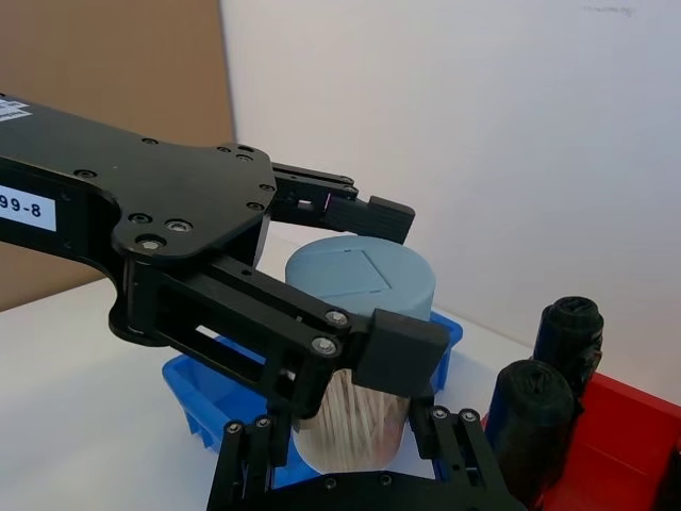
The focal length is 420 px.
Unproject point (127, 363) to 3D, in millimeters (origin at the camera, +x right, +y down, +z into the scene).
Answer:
(-248, 126, 488)

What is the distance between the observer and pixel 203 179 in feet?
0.410

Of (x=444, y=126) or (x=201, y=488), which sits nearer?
(x=201, y=488)

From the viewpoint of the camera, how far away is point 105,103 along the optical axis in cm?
61.3

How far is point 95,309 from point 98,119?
0.912 feet

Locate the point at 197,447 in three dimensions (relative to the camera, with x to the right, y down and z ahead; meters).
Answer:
(-0.130, 0.176, 0.383)

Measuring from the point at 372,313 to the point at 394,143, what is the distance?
47.1cm

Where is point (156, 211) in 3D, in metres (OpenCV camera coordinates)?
(-0.044, -0.011, 0.102)

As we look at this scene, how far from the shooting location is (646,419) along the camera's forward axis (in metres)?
0.332

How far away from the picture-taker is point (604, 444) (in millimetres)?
364

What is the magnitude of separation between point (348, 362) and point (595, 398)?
1.143 ft

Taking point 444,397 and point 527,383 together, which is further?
point 444,397

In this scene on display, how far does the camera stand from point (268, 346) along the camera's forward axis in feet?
0.308

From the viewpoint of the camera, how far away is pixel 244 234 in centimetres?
11.6

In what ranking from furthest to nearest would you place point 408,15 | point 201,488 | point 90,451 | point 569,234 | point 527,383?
point 408,15 > point 569,234 > point 90,451 > point 201,488 > point 527,383

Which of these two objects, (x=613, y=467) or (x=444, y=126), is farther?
(x=444, y=126)

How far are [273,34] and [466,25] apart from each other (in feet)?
1.038

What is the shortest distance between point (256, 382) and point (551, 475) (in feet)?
0.672

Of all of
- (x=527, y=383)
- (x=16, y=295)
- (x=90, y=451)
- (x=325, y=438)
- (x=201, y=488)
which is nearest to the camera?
(x=325, y=438)

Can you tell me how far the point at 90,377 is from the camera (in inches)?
18.51

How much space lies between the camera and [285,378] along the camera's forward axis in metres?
0.098

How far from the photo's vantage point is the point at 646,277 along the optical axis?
39.1 centimetres

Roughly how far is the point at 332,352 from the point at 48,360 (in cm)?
53.4
